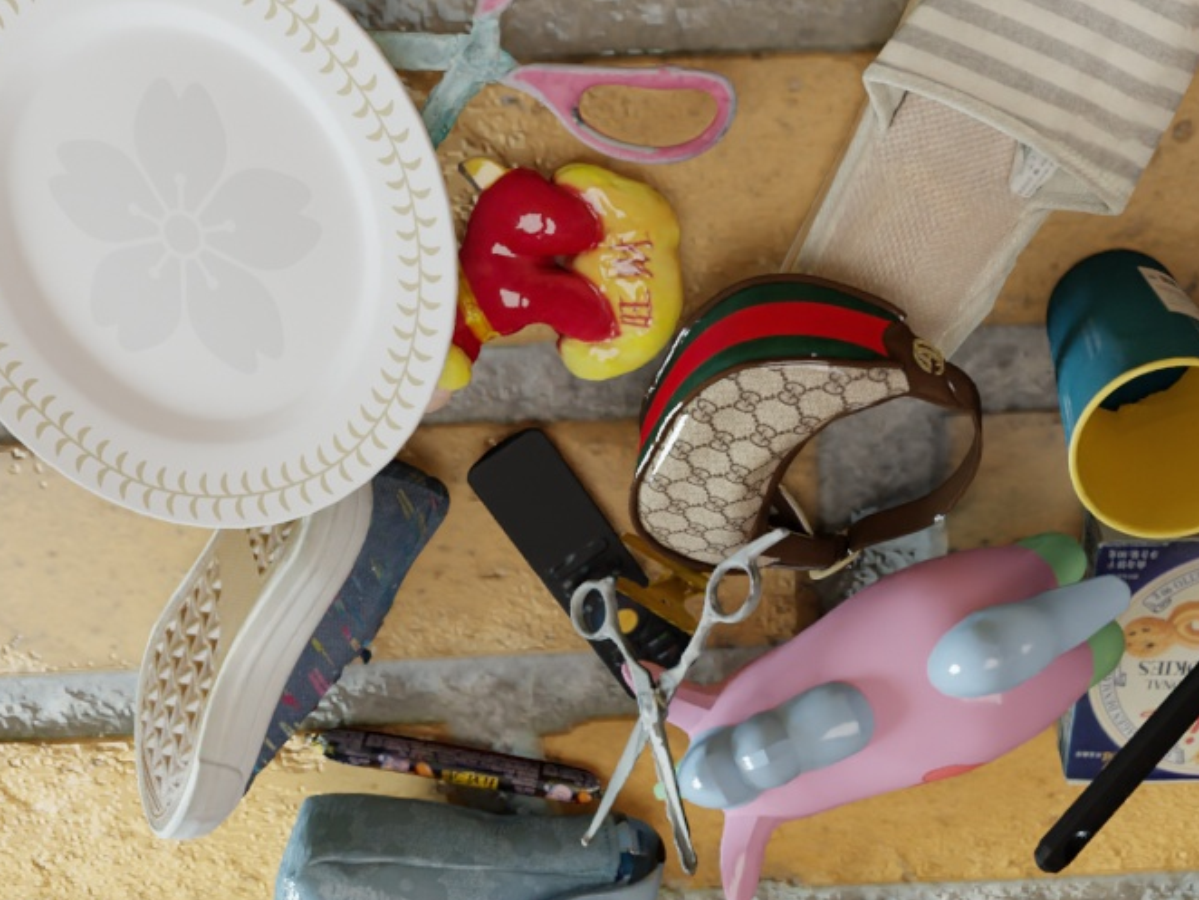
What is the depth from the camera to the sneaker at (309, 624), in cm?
75.9
